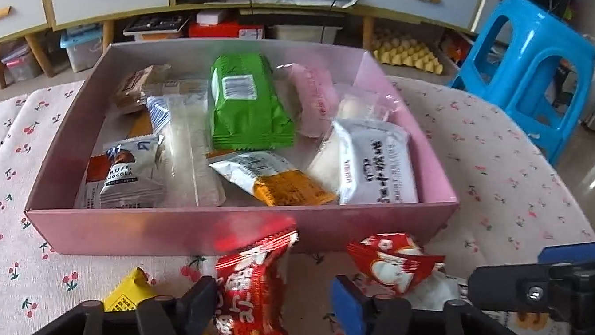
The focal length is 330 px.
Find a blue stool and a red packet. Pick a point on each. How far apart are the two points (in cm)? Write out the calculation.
Blue stool: at (516, 82), depth ≈ 65.4 cm
Red packet: at (391, 259), depth ≈ 15.4 cm
Difference across the image ≈ 68.3 cm
Depth difference = 65.4 - 15.4 = 50.0 cm
Distance = √(difference across the image² + depth difference²) = √(68.3² + 50.0²) = 84.6 cm
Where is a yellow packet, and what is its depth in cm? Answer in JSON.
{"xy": [262, 173], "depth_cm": 19.2}
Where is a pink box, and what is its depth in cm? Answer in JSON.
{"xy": [223, 229], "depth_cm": 16.8}
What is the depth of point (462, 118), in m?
0.32
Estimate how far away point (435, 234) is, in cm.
20.1
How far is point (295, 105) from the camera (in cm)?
25.9
